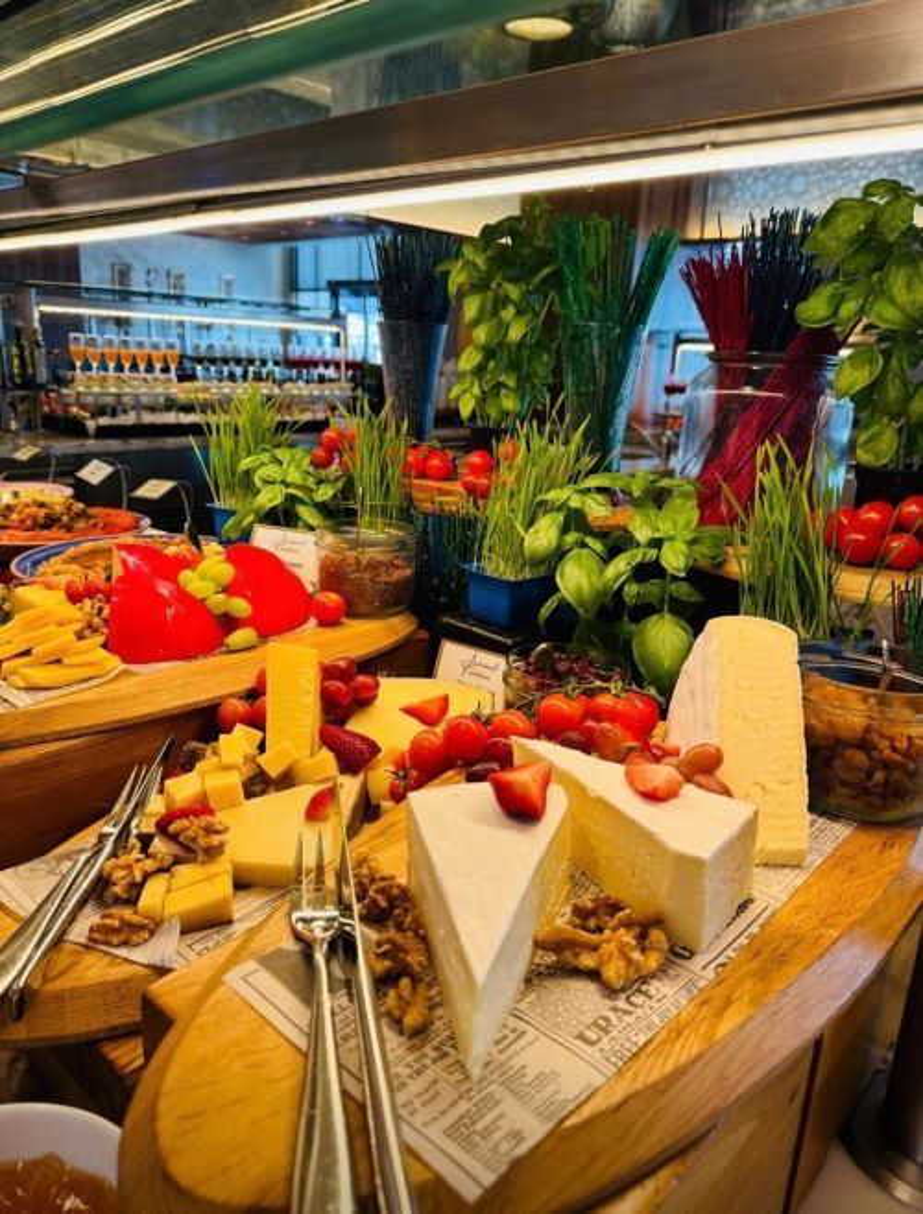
Q: distance from the white cheese wedge @ (482, 899) to the metal fork @ (323, 1071)?
Options: 9.8 cm | 1.4 cm | 5.1 cm | 2.7 cm
A: 9.8 cm
Q: I want to know how far the white cheese wedge @ (482, 899) is from the camera.
Options: 51.2 cm | 30.5 cm | 85.8 cm
A: 51.2 cm
Q: Tell me if the metal fork @ (323, 1071) is nearer to the camera than 22 cm.
Options: No | Yes
A: No
Q: Depth to the glass jar @ (759, 419), please.
Options: 92.5 cm | 195.1 cm | 134.3 cm | 63.7 cm
A: 92.5 cm
Q: What distance separates point (479, 124) from the camera?
Options: 34.2 cm | 159.2 cm | 73.7 cm
A: 73.7 cm
Q: is point (859, 71) further away than 30 cm from cam
Options: No | Yes
A: Yes
Q: Estimate how far point (859, 71) lies from the glass jar @ (759, 419) in the physical scene.
Options: 20.5 cm | 37.9 cm | 69.8 cm
A: 37.9 cm
